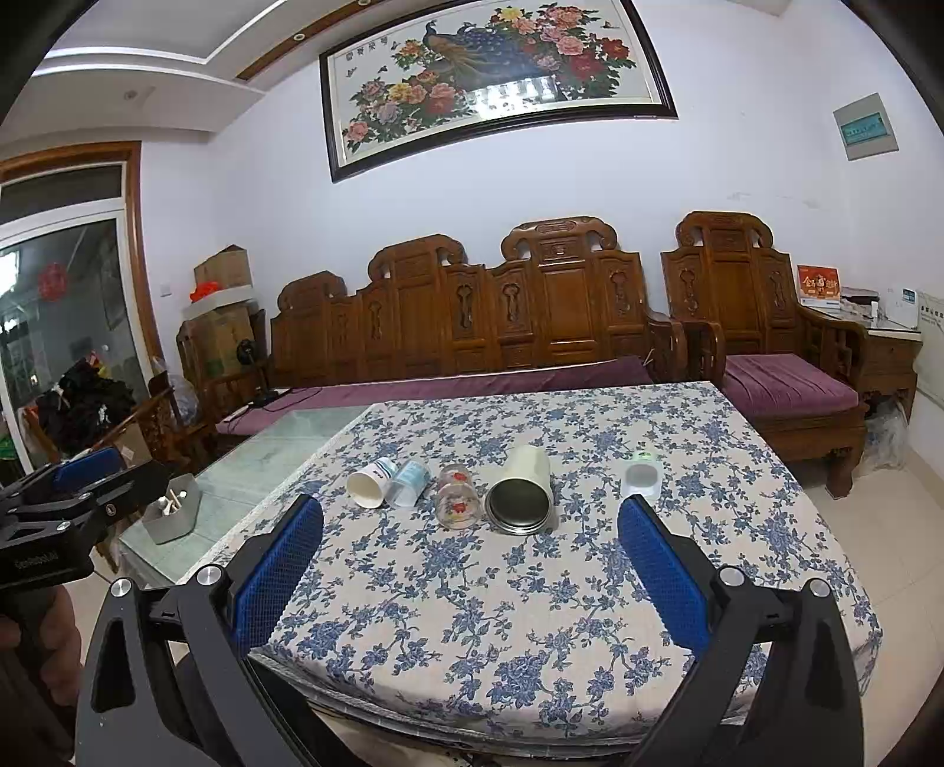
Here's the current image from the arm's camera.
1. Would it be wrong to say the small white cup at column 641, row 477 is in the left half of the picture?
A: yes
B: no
A
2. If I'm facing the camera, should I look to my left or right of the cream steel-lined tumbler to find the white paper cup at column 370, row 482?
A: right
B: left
A
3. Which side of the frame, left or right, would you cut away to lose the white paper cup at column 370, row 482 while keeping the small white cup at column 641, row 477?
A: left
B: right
A
